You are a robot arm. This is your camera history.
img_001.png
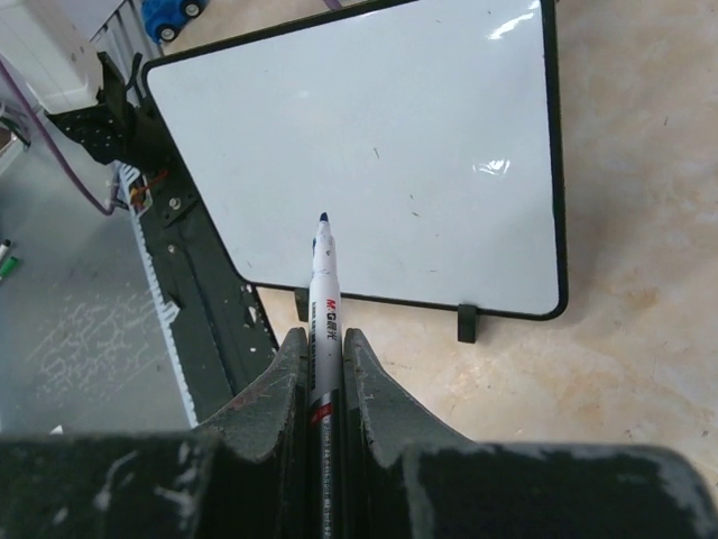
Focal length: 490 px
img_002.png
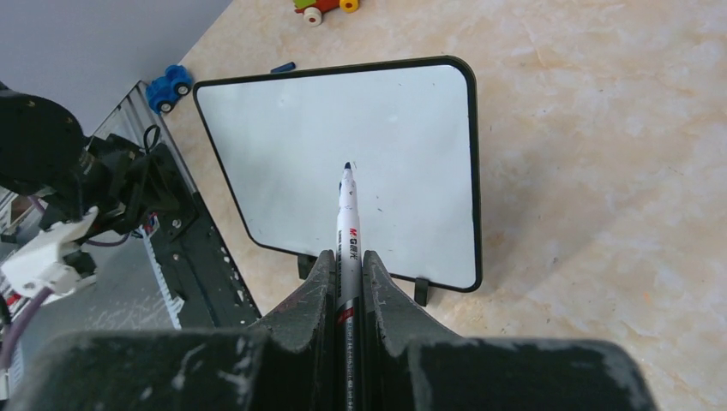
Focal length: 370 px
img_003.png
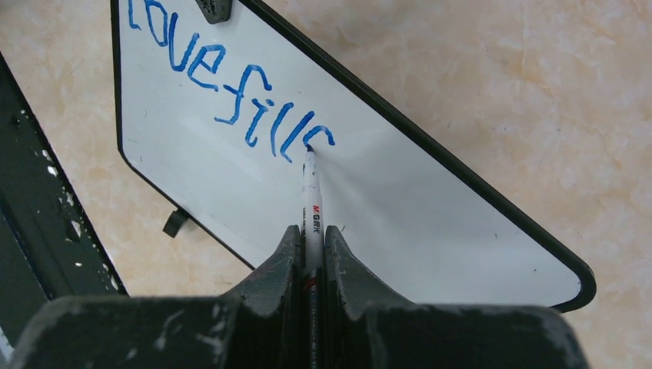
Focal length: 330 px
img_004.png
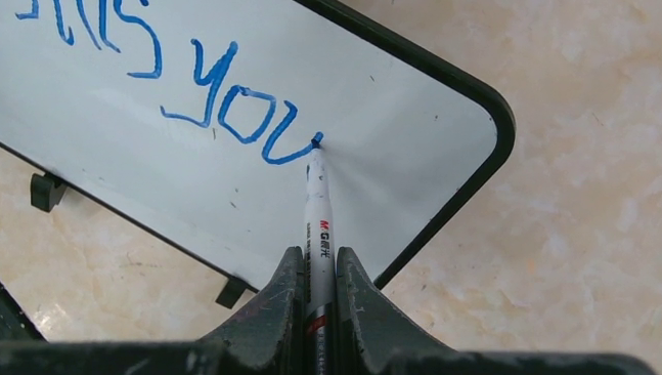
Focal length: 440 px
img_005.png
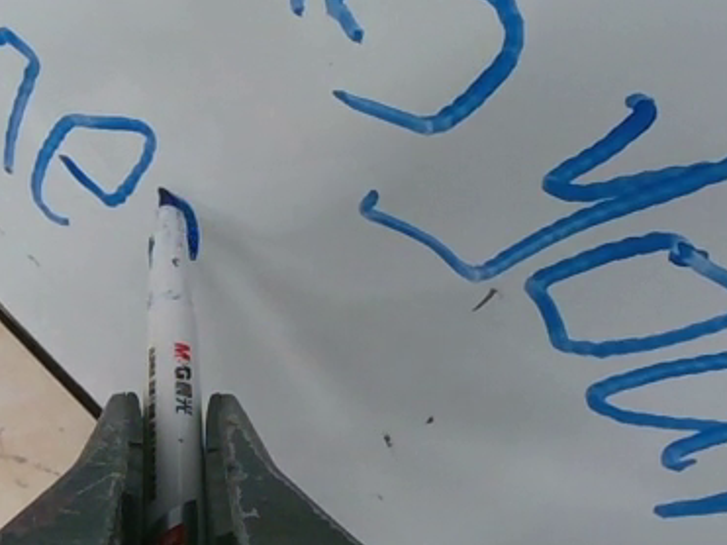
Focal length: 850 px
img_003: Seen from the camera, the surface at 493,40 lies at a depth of 32.6 centimeters.
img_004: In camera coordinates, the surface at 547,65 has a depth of 31.6 centimeters.
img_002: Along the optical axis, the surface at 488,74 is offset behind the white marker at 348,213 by 27.8 centimeters.
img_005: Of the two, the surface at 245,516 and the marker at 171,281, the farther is the marker at 171,281.
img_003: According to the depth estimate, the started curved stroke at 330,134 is 17.2 centimeters from the camera.
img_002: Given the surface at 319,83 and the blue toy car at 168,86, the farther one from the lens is the blue toy car at 168,86.
